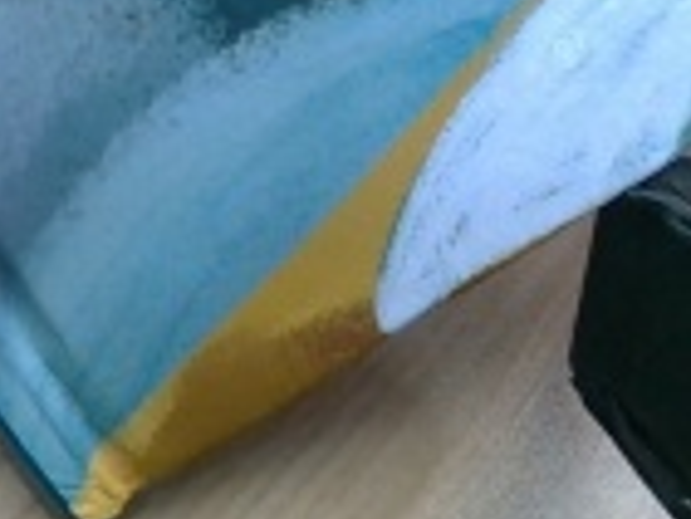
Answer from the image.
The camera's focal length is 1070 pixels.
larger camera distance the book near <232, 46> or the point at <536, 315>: the point at <536, 315>
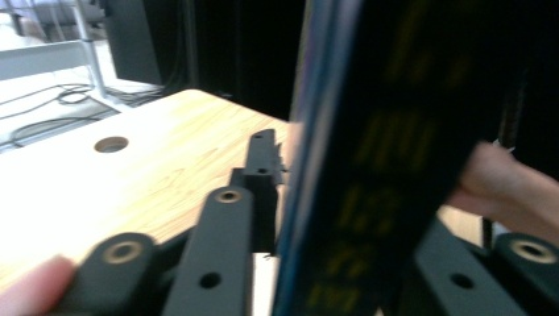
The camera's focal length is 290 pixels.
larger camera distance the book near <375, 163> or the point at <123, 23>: the point at <123, 23>
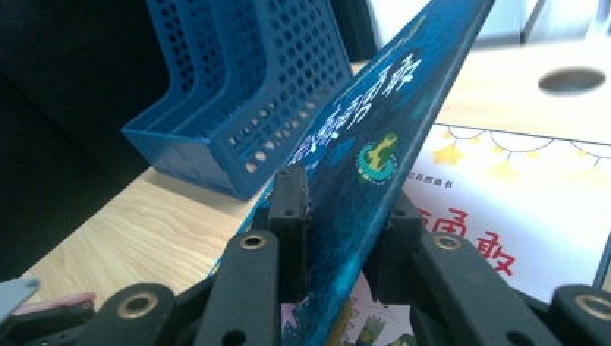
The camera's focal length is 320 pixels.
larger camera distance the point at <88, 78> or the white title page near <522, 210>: the point at <88, 78>
